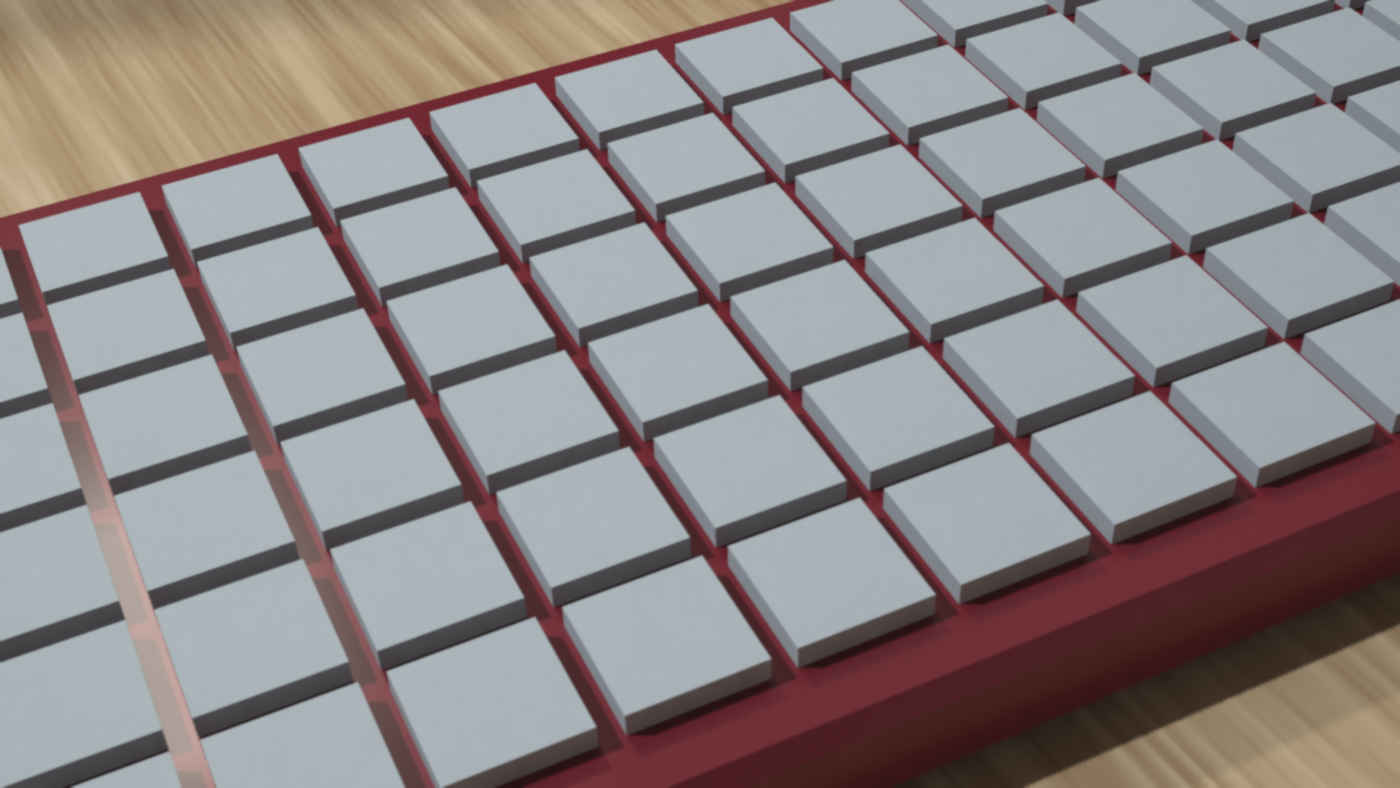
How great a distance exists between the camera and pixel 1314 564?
8.16 inches

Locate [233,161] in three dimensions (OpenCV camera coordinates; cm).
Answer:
(-6.5, -3.2, 26.5)

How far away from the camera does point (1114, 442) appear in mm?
212

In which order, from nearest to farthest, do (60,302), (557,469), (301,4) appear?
(557,469), (60,302), (301,4)

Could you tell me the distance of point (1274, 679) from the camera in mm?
208

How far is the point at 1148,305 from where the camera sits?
0.756 feet

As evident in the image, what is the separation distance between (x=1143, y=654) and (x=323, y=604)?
0.09m

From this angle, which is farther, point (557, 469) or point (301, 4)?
point (301, 4)

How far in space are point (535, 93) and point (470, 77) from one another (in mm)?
39

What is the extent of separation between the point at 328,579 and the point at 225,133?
115 mm

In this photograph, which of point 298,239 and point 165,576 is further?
point 298,239

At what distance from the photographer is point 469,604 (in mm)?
197

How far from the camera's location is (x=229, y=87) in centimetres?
30.6

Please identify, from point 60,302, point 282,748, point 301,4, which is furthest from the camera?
point 301,4

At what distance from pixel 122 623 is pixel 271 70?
0.14 metres

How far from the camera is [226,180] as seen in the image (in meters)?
0.26

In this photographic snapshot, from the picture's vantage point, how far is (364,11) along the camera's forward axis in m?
0.32

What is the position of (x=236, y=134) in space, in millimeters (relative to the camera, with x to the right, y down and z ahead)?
(-72, -40, 296)

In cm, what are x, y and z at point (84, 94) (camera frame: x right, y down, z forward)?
(-9.9, -4.8, 30.6)

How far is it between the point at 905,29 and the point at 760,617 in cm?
11.5

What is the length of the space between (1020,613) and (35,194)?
0.548ft

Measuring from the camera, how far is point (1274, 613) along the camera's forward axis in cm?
21.0
